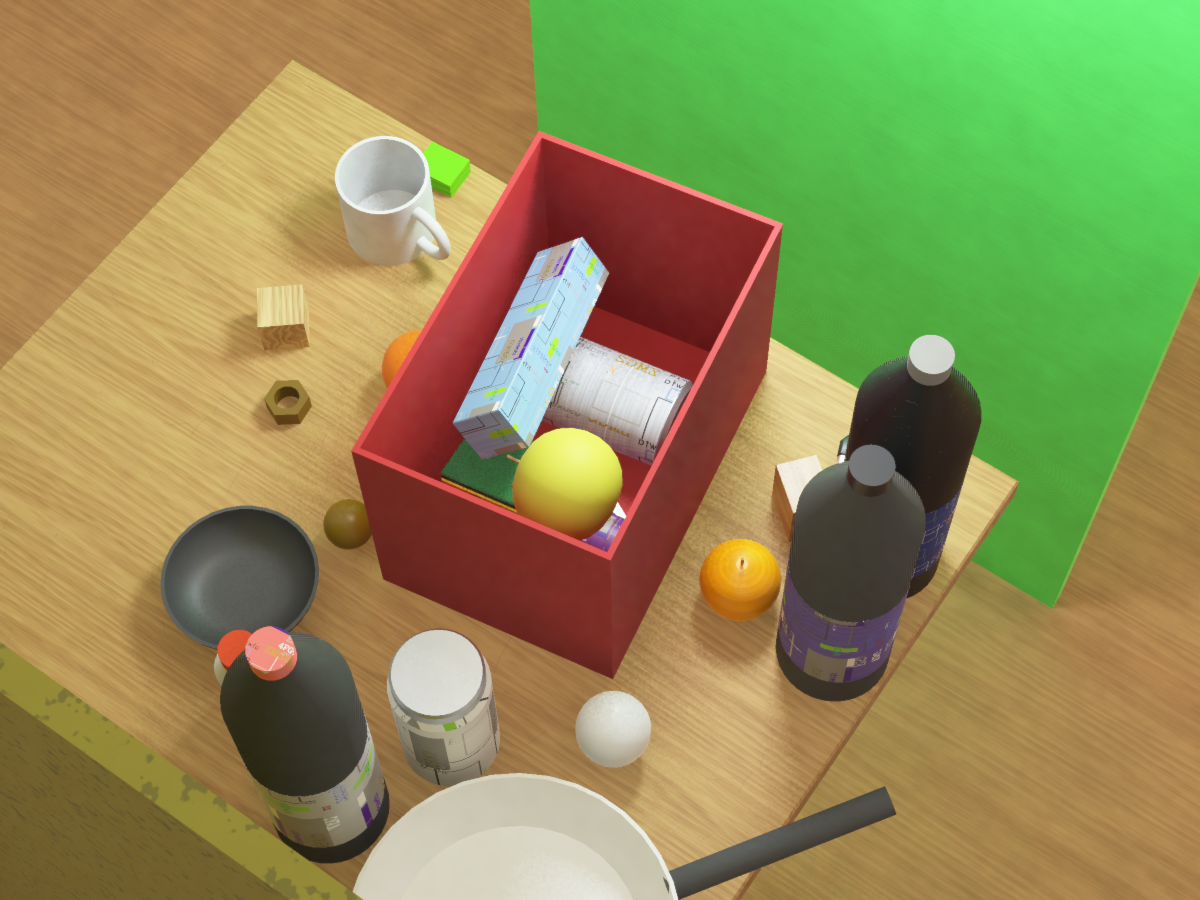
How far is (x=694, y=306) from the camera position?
1.74 meters

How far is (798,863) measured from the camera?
2.55 metres

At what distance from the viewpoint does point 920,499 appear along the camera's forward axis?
4.834ft

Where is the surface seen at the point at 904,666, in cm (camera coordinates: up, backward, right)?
(-26.6, -266.4, 37.5)

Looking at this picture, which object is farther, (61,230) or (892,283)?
(61,230)

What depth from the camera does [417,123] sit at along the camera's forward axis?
10.011ft

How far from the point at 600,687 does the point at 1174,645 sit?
1.24m

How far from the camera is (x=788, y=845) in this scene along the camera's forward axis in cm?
154.2

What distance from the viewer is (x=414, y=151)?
1.80 metres

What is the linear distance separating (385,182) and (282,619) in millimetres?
408

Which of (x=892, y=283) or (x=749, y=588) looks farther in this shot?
(x=892, y=283)

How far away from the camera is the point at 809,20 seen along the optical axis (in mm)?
2064

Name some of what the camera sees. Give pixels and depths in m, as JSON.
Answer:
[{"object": "cube", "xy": [283, 317], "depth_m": 1.775}, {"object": "nut", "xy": [287, 391], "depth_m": 1.777}]

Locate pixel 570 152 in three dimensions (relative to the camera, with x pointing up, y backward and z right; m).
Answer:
(0.224, -1.633, -0.022)

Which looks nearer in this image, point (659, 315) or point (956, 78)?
point (659, 315)

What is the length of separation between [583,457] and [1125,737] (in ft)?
4.32

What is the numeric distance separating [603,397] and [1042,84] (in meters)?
0.54

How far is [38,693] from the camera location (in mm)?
1073
